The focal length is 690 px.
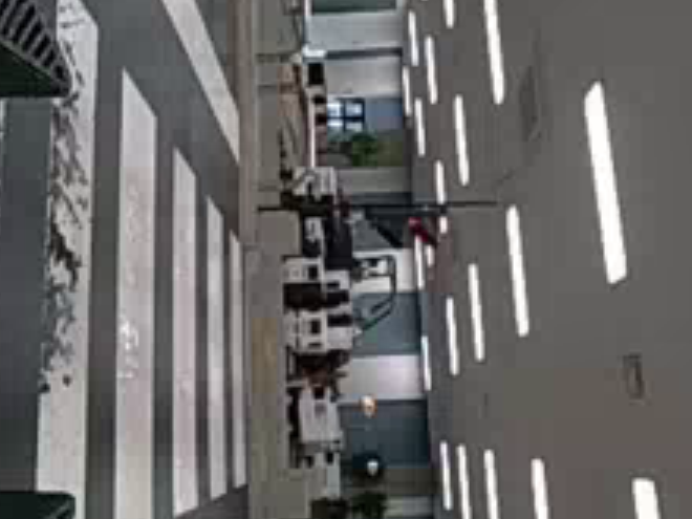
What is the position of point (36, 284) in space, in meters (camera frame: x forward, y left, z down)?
(2.303, 1.062, 0.087)

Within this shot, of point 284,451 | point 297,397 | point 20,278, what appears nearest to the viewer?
point 20,278

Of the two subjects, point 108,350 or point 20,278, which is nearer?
point 20,278

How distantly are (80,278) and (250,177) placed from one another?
422.0 centimetres

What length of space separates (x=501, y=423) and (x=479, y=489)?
5.969 ft

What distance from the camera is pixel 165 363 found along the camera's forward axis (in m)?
3.811

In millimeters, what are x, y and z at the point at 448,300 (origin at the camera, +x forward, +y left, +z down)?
(11047, -1636, 666)

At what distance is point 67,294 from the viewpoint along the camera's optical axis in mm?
2552

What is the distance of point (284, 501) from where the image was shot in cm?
633.3

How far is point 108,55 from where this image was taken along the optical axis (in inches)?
125.08

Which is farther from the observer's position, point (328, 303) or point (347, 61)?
point (347, 61)

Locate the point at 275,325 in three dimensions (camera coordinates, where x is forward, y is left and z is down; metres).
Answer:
(7.624, 0.796, 0.744)

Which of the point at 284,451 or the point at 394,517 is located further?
the point at 394,517

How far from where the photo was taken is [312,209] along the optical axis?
8610mm

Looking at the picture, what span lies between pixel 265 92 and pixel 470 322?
405.2 centimetres

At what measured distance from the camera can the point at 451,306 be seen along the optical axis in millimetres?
10805

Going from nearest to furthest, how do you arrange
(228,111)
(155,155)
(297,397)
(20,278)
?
(20,278) < (155,155) < (228,111) < (297,397)

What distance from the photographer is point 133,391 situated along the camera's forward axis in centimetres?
324.7

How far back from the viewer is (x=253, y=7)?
7239mm

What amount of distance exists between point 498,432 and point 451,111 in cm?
463.5

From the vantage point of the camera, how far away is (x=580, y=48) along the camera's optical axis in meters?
4.797

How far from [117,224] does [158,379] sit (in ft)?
3.121

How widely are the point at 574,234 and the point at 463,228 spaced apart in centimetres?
436.0
